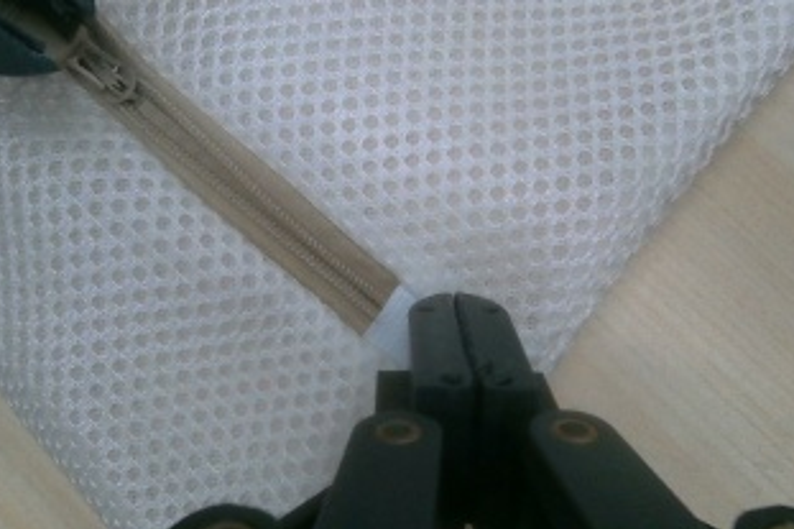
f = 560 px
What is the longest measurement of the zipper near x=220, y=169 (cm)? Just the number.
9.0
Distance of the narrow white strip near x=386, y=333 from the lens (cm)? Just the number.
10.5
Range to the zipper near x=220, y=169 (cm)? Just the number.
11.8
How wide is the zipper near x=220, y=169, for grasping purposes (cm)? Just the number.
1.5
